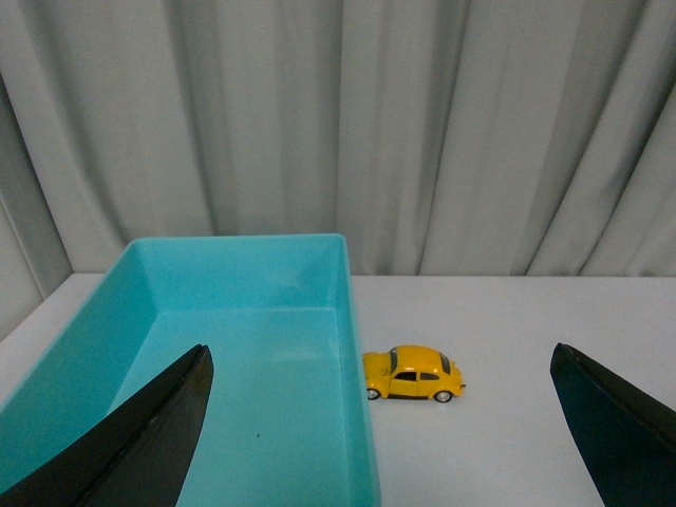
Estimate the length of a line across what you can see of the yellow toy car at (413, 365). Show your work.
Actual size ≈ 4.8 cm
Edges: (412, 397), (414, 346)
Size in the image = √((414 - 412)² + (397 - 346)²) = 51 px
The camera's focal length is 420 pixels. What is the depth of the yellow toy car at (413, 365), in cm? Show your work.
Depth = focal length · actual size / size in the image = 420 · 4.8 / 51 = 39.5 cm
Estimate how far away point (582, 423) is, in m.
0.089
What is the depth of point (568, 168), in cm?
49.8
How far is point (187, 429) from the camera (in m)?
0.087
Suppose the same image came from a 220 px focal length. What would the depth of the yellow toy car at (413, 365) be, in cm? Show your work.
Depth = focal length · actual size / size in the image = 220 · 4.8 / 51 = 20.7 cm
